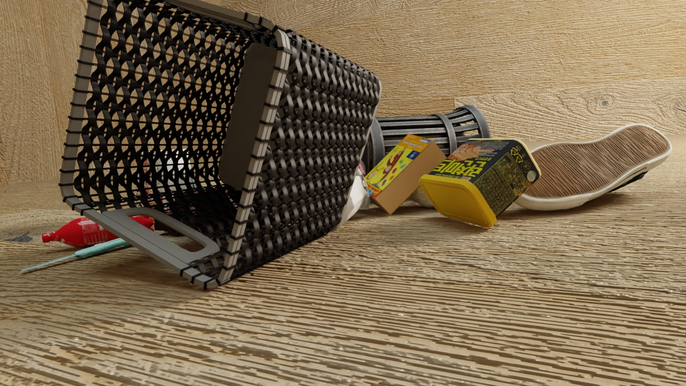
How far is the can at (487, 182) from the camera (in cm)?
67.0
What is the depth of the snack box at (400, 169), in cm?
79.6
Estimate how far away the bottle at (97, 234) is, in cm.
69.7
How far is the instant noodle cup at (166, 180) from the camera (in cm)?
89.0
